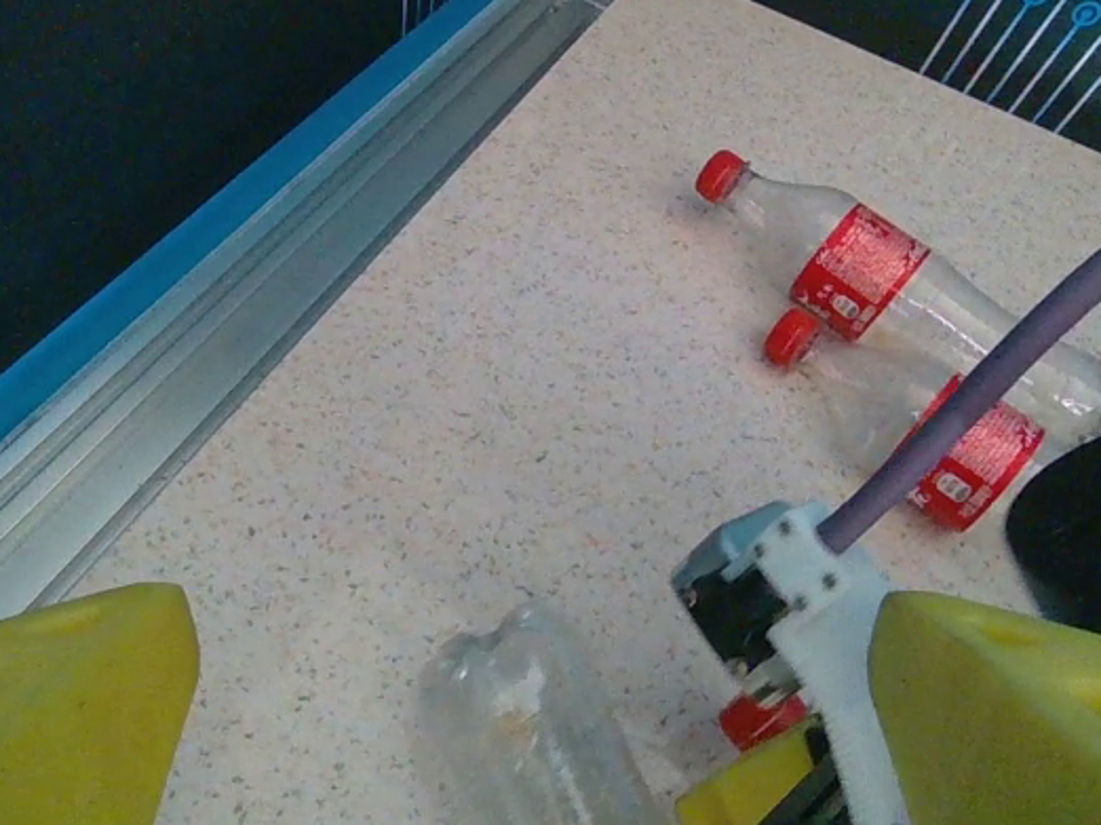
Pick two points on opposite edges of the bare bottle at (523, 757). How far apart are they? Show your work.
Physical span ~ 6.5 cm
Endpoints: (458, 790), (611, 713)
Span in the image = sqrt((611 - 458)**2 + (790 - 713)**2) = 171 px
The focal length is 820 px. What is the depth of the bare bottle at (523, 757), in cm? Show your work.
Depth = focal length * physical span / span in the image = 820 * 6.5 / 171 = 31.2 cm
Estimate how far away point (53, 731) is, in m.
0.067
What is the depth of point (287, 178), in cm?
48.8
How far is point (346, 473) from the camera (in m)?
0.364
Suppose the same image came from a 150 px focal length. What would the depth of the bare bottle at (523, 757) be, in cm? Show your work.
Depth = focal length * physical span / span in the image = 150 * 6.5 / 171 = 5.7 cm
